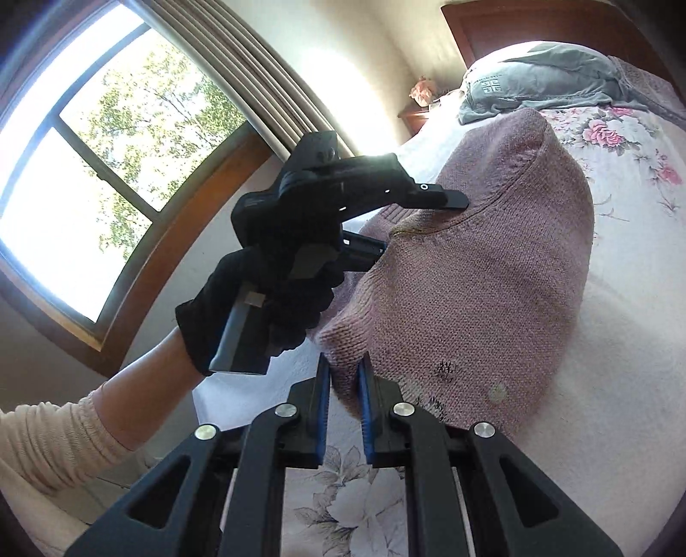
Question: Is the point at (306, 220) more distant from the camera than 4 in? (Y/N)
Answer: Y

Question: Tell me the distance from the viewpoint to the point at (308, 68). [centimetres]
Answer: Depth: 96.4 cm.

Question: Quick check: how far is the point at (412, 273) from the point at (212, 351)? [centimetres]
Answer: Just about 15.9 cm.

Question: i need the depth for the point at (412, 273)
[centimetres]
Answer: Around 14.5 cm.

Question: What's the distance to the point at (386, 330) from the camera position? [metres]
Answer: 0.133 m.

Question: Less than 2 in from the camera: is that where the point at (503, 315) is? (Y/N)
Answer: N

